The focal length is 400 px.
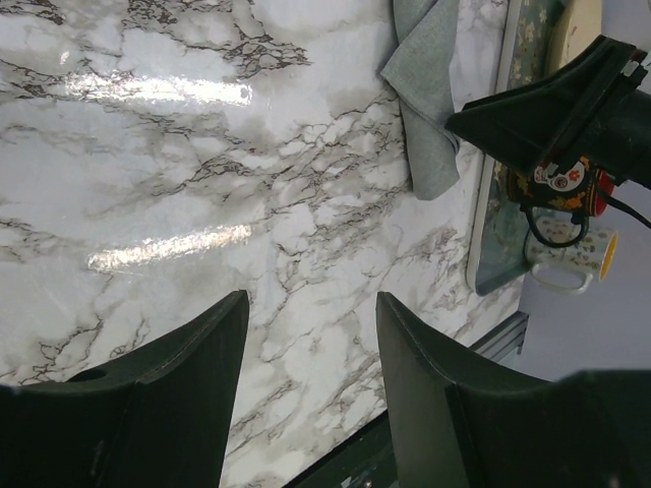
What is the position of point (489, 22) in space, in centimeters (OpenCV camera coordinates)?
(18.0, -25.3, 44.0)

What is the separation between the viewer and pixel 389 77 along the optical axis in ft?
1.08

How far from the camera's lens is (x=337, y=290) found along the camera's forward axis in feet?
1.20

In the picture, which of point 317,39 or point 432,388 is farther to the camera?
point 317,39

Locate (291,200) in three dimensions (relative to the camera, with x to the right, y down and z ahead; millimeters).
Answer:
(-28, -36, 301)

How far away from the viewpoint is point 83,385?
0.06m

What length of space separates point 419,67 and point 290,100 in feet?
0.41

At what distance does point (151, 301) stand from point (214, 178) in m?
0.09

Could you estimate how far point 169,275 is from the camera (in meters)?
0.25

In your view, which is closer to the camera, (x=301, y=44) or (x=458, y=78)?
(x=301, y=44)

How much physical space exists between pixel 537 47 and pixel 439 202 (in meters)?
0.27

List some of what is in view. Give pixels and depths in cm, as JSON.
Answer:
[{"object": "napkin", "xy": [432, 92], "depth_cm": 34.3}]

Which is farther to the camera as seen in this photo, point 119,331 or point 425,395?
point 119,331

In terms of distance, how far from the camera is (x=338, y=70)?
302mm

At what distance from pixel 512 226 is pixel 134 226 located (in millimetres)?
565

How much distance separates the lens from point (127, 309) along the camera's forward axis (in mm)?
233

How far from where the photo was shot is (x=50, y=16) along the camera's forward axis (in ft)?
0.58

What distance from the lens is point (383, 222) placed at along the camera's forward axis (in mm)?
390
